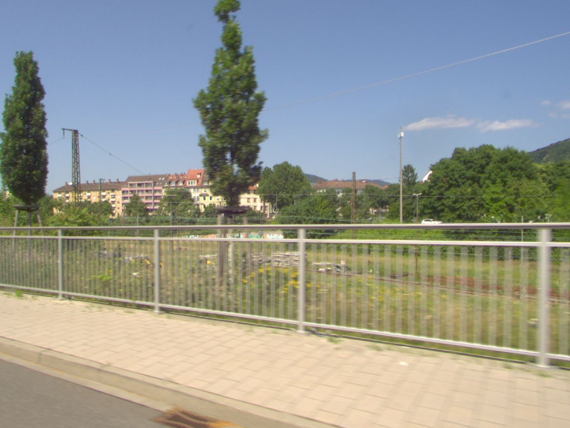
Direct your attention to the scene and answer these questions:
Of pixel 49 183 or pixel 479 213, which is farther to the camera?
pixel 479 213

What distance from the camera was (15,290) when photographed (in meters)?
8.71

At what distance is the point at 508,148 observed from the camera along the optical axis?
275 feet

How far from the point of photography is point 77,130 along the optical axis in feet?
128

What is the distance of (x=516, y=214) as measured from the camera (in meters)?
78.0

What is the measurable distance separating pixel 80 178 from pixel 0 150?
98.8 feet

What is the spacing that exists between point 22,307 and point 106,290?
143 centimetres

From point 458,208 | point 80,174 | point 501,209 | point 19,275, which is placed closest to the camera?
point 19,275

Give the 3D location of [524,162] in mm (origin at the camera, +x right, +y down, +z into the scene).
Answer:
(40798, -8507, 81830)

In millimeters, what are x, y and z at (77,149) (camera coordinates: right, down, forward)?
(-19680, -5925, 39461)

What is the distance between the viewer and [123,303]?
7433 mm

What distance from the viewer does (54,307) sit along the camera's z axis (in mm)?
6859

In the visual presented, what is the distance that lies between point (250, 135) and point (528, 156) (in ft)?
281

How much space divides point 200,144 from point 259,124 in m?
1.17

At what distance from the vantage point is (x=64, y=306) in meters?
6.91

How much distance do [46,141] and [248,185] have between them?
7.38 metres

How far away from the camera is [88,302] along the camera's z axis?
7340mm

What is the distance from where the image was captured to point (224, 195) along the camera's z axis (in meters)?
8.17

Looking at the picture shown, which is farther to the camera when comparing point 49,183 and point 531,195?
point 531,195

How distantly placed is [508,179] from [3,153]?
8389 cm

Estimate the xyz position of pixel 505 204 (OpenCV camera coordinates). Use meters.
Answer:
(36.24, -1.45, 78.41)

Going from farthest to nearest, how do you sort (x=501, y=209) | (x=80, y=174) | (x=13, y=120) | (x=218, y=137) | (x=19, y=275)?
(x=501, y=209) > (x=80, y=174) > (x=13, y=120) > (x=19, y=275) > (x=218, y=137)

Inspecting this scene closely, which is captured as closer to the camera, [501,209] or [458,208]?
[501,209]
